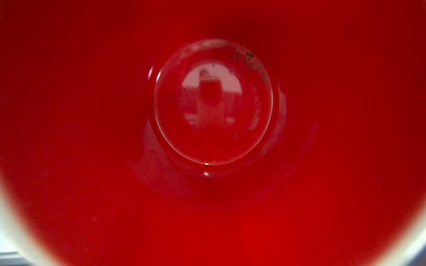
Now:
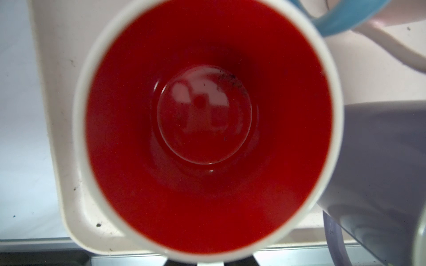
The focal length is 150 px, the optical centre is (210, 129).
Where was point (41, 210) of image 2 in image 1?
out of view
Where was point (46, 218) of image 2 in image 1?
out of view
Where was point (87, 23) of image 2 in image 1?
out of view
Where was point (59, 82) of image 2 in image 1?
out of view
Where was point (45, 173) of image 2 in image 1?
out of view
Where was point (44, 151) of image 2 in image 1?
out of view
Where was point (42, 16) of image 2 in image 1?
out of view
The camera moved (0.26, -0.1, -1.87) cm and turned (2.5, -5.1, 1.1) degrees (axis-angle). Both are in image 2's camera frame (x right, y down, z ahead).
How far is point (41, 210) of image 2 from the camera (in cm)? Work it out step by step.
Match in image 1: out of view, so can't triangulate
Estimated depth ≈ 13.1 cm
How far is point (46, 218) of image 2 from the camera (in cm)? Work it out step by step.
Match in image 1: out of view, so can't triangulate
Estimated depth ≈ 13.2 cm
